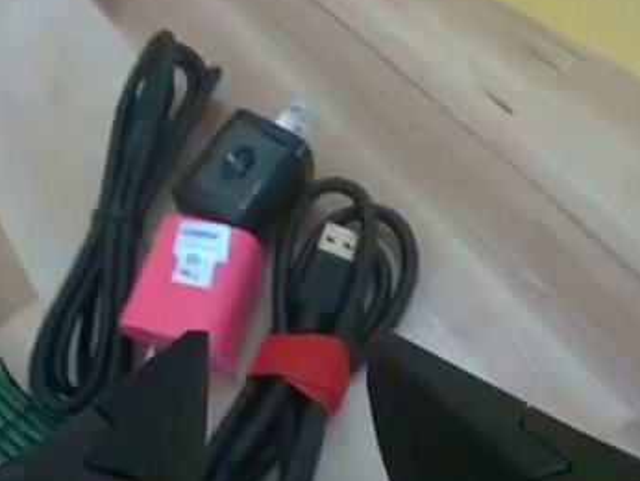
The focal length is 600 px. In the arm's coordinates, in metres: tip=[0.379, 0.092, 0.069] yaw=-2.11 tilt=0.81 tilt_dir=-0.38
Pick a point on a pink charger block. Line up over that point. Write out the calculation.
Pink charger block: at (191, 291)
Going straight down, the gripper lands at: (310, 411)
Offset right in the image ≈ -0.032 m
Offset up in the image ≈ 0.033 m
Image right, in the arm's axes = (cos(yaw), sin(yaw)) = (cos(-2.11), sin(-2.11)) = (-0.513, -0.858)
Image up, in the arm's axes = (-sin(yaw), cos(yaw)) = (0.858, -0.513)
Move = offset right × image right + offset up × image up = -0.032 × (-0.513, -0.858) + 0.033 × (0.858, -0.513) = (0.045, 0.011) m
Goal = tip + move = (0.379, 0.092) + (0.045, 0.011) = (0.424, 0.103) m
Length of the move = √(0.045² + 0.011²) = 0.046 m
Lined up before moving (within 0.02 m)? 0.046 ≥ 0.02, so no
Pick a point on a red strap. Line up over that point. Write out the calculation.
Red strap: at (309, 357)
Going straight down, the gripper lands at: (310, 411)
Offset right in the image ≈ 0.001 m
Offset up in the image ≈ 0.014 m
Image right, in the arm's axes = (cos(yaw), sin(yaw)) = (cos(-2.11), sin(-2.11)) = (-0.513, -0.858)
Image up, in the arm's axes = (-sin(yaw), cos(yaw)) = (0.858, -0.513)
Move = offset right × image right + offset up × image up = 0.001 × (-0.513, -0.858) + 0.014 × (0.858, -0.513) = (0.011, -0.008) m
Goal = tip + move = (0.379, 0.092) + (0.011, -0.008) = (0.390, 0.084) m
Length of the move = √(0.011² + (-0.008)²) = 0.014 m
Lined up before moving (within 0.02 m)? 0.014 < 0.02, so yes
